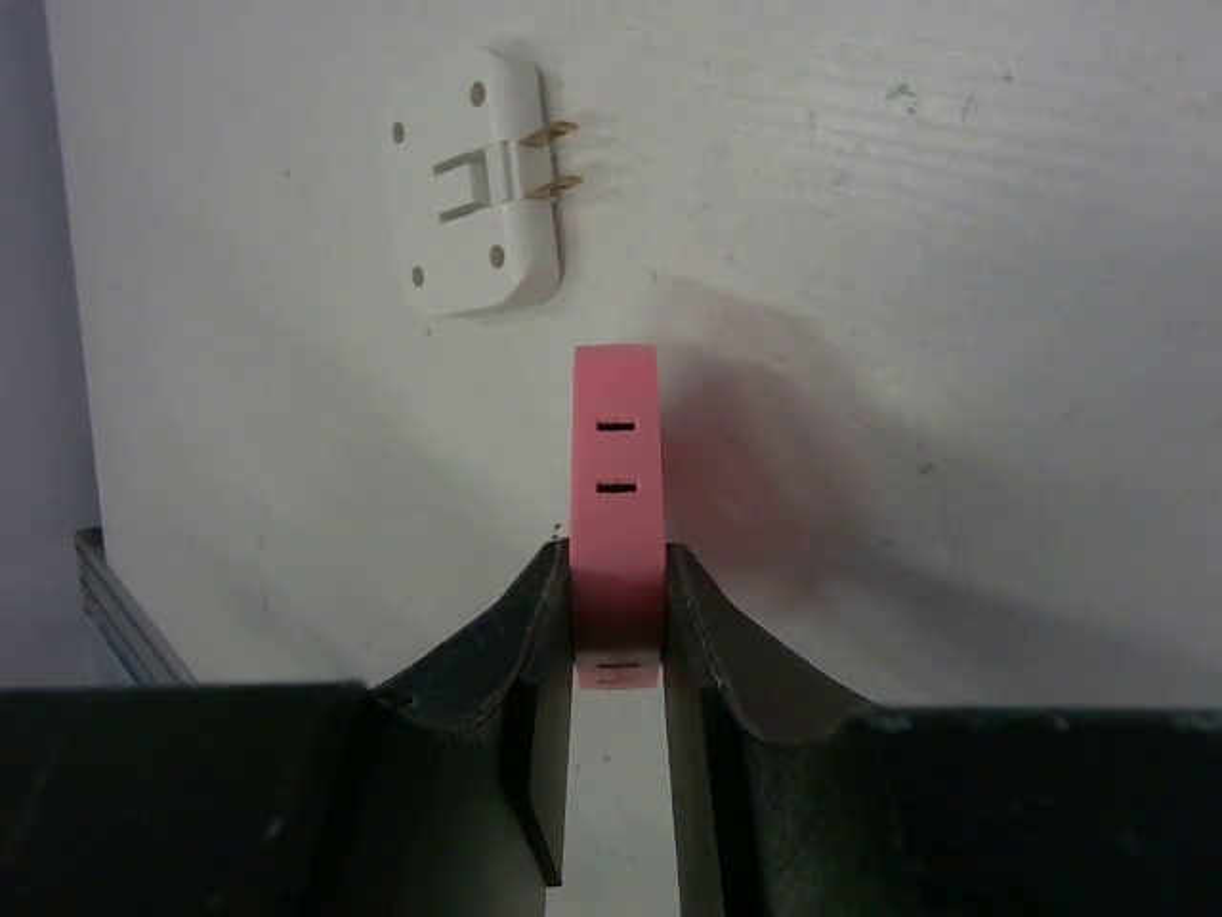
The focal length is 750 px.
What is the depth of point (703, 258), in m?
0.170
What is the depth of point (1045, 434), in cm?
13.1
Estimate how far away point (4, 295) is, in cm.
48.6
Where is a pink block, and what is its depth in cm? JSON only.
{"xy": [617, 530], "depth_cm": 12.9}
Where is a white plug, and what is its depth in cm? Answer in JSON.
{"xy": [472, 186], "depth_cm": 19.3}
